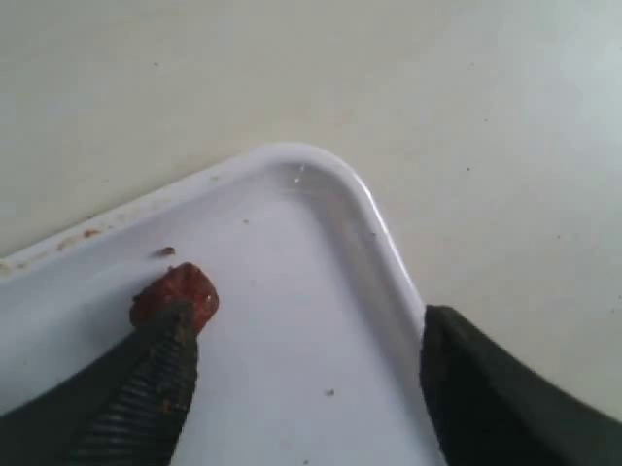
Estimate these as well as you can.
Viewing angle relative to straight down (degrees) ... 13
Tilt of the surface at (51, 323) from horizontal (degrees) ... 0
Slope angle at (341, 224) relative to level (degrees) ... 20
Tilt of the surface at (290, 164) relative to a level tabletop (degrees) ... 36
